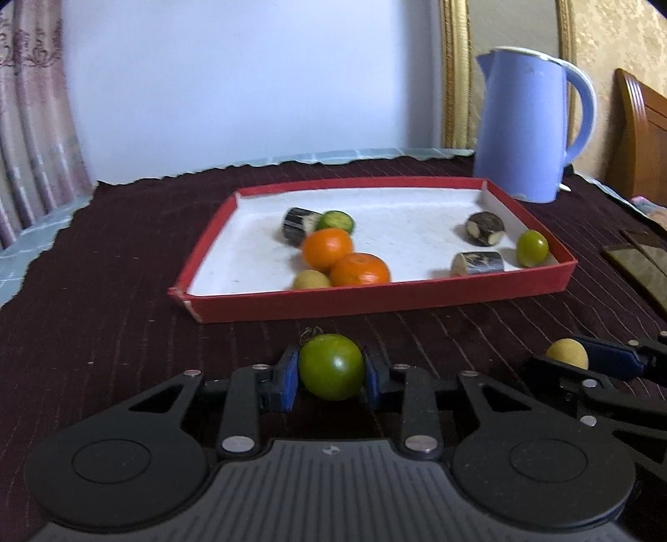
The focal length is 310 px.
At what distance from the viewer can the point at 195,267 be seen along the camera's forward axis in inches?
9.41

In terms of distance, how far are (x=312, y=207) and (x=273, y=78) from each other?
602 mm

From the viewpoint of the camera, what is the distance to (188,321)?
226 millimetres

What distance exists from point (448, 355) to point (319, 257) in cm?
11.8

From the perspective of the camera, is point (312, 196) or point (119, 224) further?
point (119, 224)

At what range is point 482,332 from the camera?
200mm

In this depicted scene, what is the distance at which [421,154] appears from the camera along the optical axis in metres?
0.587

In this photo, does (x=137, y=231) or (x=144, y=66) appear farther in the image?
(x=144, y=66)

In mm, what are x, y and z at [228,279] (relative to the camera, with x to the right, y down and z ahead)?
(-90, 2, 264)

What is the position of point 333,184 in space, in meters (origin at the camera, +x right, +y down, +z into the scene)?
(0.002, -0.108, 0.351)

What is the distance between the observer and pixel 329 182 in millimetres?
350

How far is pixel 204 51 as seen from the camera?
65.9 cm

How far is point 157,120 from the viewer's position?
77.5 centimetres

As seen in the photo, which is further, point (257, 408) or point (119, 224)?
point (119, 224)

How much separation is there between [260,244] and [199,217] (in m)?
0.133

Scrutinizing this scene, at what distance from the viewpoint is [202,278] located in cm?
24.4

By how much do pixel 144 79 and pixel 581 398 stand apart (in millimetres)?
1124
